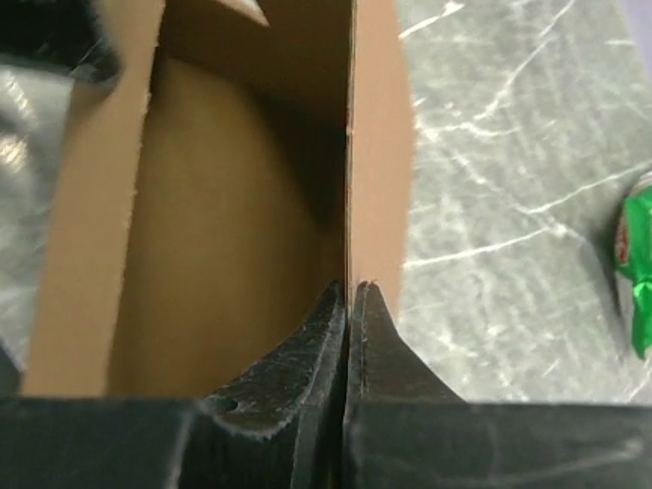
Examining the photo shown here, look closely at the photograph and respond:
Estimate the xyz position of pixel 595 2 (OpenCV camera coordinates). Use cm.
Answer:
(30.3, -27.3, 63.2)

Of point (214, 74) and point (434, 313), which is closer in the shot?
point (214, 74)

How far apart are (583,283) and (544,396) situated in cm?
12.4

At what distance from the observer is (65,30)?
197 mm

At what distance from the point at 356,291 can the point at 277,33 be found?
15.8cm

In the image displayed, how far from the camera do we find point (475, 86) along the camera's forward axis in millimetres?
508

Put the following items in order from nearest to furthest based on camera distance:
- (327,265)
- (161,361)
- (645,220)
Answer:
(161,361)
(327,265)
(645,220)

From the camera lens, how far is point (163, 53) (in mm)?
267

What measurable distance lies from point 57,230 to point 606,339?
535 mm

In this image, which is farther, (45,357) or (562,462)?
(45,357)

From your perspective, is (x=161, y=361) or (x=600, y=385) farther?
(x=600, y=385)

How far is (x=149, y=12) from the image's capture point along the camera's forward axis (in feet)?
0.727

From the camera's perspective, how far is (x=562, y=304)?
0.548m

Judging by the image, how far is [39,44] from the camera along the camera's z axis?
0.194 meters

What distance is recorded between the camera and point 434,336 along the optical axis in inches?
17.94

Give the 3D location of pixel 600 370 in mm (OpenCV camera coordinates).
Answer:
(273, 126, 573)

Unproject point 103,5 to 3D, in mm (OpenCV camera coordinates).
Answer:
(-87, -94, 234)

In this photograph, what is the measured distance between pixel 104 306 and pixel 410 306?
279 millimetres

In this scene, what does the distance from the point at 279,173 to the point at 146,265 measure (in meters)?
0.089

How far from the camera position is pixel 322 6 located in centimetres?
23.0

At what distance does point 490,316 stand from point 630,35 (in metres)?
0.422

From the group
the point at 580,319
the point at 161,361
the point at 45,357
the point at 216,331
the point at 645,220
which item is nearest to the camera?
the point at 45,357

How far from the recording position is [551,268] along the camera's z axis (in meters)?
0.544
